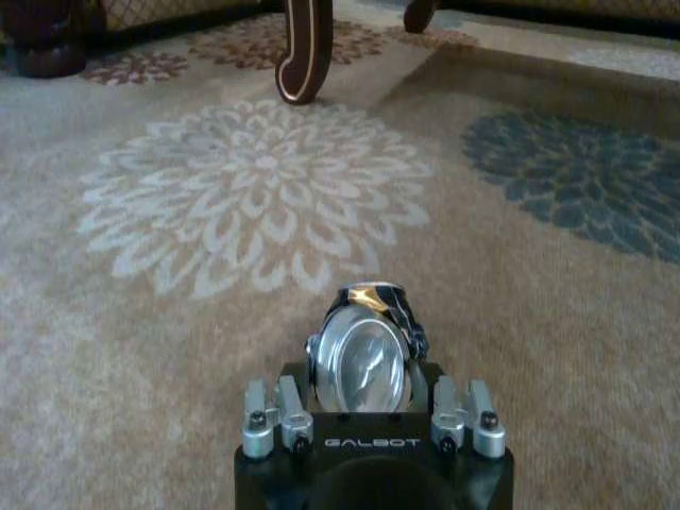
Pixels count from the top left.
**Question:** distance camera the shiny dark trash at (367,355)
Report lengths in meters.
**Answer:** Roughly 0.19 m from the viewpoint.

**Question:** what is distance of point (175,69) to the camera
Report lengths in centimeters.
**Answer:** I'd estimate 77 cm.

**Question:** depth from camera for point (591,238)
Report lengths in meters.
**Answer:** Its depth is about 0.38 m.

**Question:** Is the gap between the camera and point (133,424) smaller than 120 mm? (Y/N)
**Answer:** N

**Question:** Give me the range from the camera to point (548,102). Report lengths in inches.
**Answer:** Roughly 27 in.

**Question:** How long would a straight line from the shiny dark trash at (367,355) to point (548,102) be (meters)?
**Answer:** Estimated: 0.71 m.

